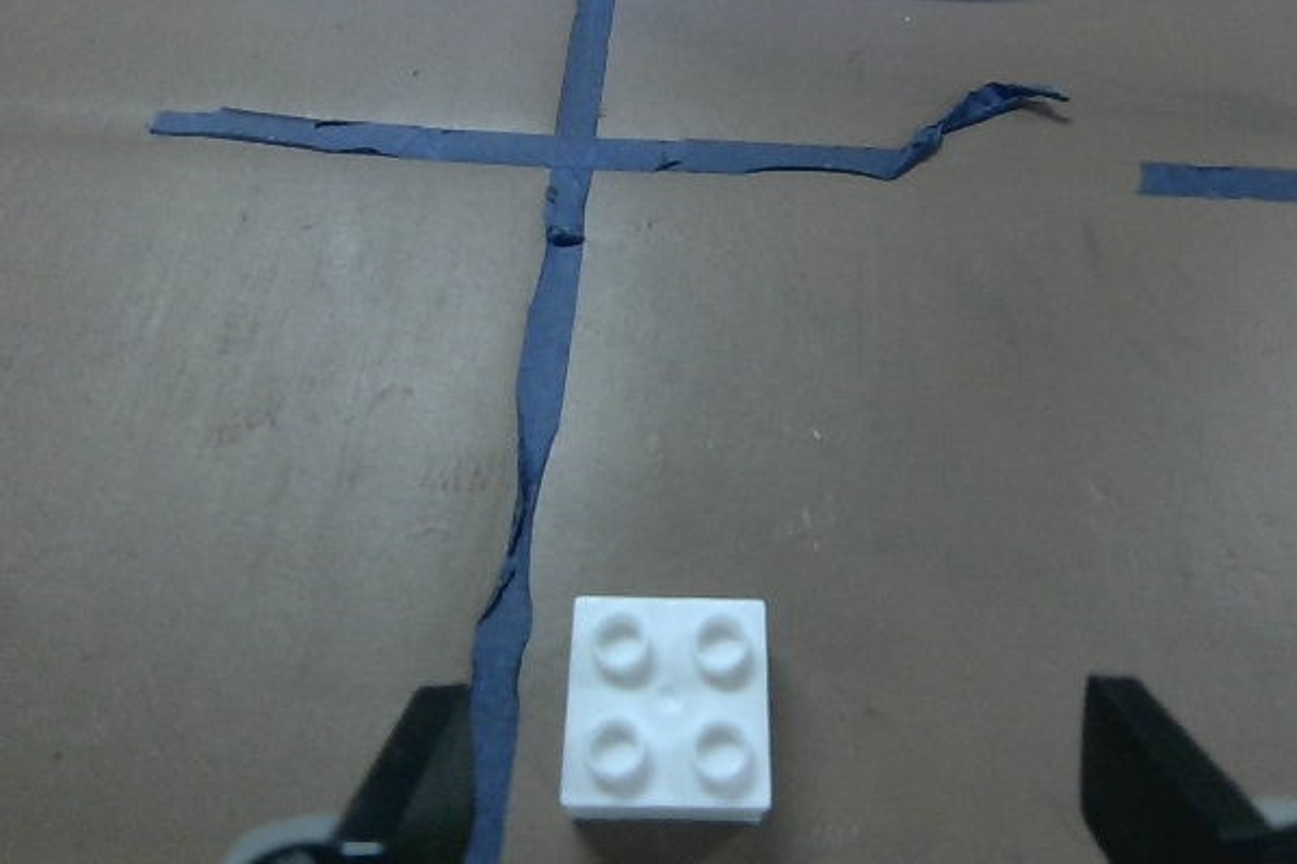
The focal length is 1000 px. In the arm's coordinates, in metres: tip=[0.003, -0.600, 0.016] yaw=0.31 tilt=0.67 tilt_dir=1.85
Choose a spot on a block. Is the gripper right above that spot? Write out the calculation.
Block: at (665, 732)
Spot straight below the gripper: (773, 713)
Error right in the image ~ -0.018 m
Error up in the image ~ -0.004 m
Image right, in the arm's axes = (cos(yaw), sin(yaw)) = (cos(0.31), sin(0.31)) = (0.952, 0.305)
Image up, in the arm's axes = (-sin(yaw), cos(yaw)) = (-0.305, 0.952)
Move = error right * image right + error up * image up = -0.018 * (0.952, 0.305) + (-0.004) * (-0.305, 0.952) = (-0.016, -0.009) m
New position = tip + move = (0.003, -0.600) + (-0.016, -0.009) = (-0.013, -0.609) m
Length of the move = sqrt((-0.016)**2 + (-0.009)**2) = 0.018 m
Lined up (within 0.02 m)? 0.018 < 0.02, so yes
